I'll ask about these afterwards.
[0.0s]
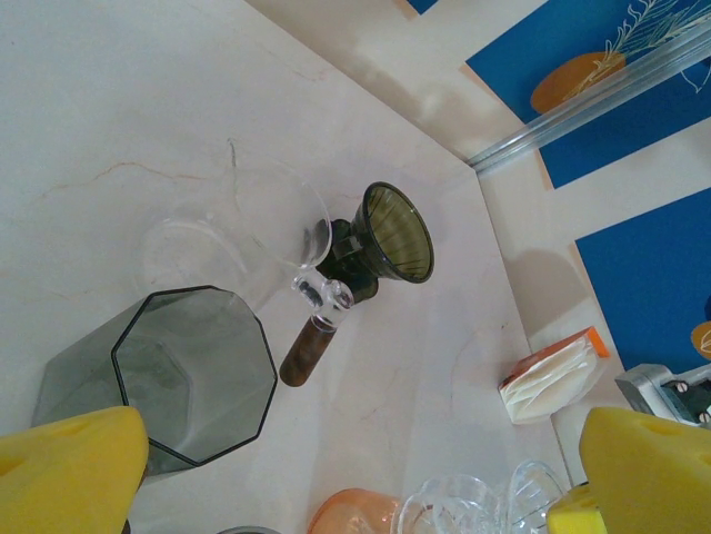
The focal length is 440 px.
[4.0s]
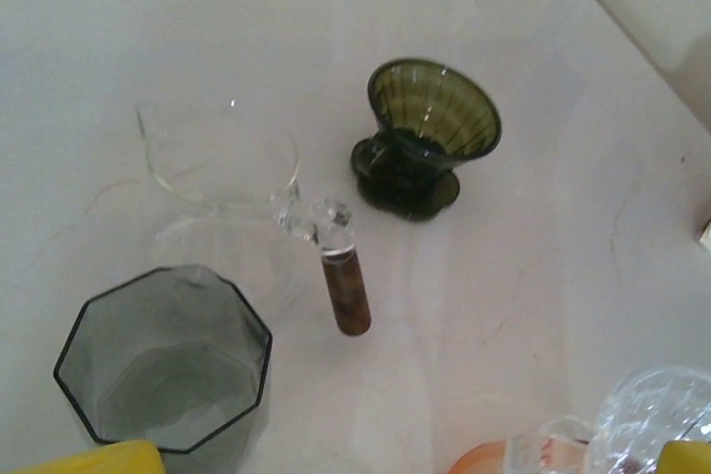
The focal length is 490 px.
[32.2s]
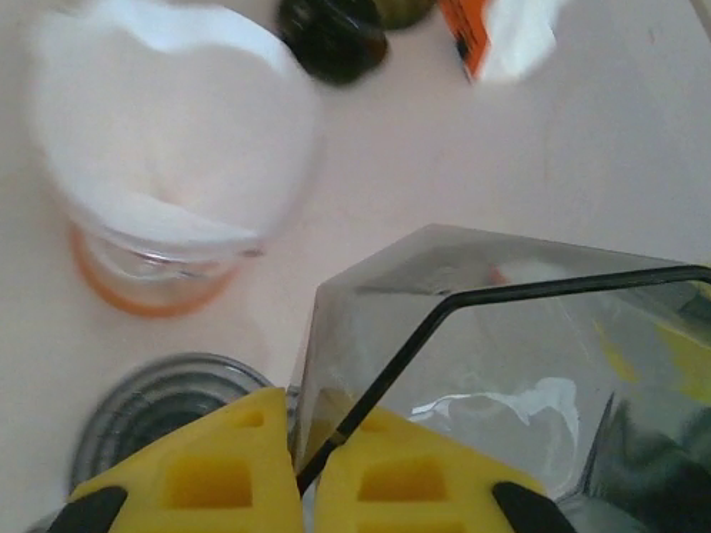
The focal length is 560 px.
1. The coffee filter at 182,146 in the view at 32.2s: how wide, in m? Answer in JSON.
{"answer_m": 0.10}
